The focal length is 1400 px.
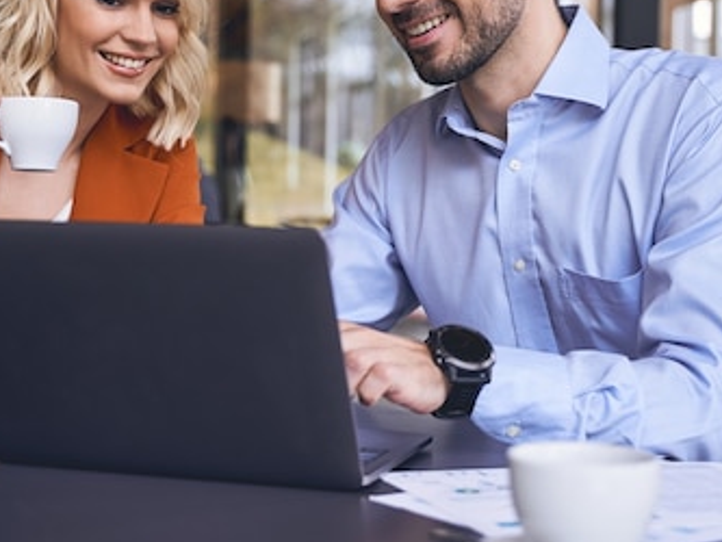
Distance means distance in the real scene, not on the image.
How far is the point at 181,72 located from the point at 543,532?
1.49 m

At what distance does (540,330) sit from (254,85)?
6.27m

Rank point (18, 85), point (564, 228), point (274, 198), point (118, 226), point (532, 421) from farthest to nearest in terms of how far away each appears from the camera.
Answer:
point (274, 198) > point (18, 85) > point (564, 228) > point (532, 421) > point (118, 226)

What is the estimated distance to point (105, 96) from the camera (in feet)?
6.82

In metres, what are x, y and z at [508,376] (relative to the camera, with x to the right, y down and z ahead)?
(0.13, 0.10, 1.28)

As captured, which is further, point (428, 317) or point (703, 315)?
point (428, 317)

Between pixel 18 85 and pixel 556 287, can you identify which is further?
pixel 18 85

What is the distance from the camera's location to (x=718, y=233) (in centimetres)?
146

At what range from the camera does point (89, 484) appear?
3.51ft

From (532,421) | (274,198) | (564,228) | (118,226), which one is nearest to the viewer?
(118,226)

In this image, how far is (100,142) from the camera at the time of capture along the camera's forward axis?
2.11 meters

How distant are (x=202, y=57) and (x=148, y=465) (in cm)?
122

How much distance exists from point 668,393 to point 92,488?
560mm

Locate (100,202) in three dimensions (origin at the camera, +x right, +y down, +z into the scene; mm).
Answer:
(-384, -101, 2049)

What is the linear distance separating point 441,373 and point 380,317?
2.05 feet

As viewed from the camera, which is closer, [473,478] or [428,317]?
[473,478]

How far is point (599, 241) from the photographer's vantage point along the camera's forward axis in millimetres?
1639

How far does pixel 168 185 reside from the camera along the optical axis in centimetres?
212

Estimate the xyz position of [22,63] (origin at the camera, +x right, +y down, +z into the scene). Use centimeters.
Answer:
(-51, -31, 208)

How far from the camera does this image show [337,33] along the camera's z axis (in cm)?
778

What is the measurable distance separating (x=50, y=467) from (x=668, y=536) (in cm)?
50

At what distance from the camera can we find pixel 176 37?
209cm

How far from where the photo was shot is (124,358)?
3.42 ft
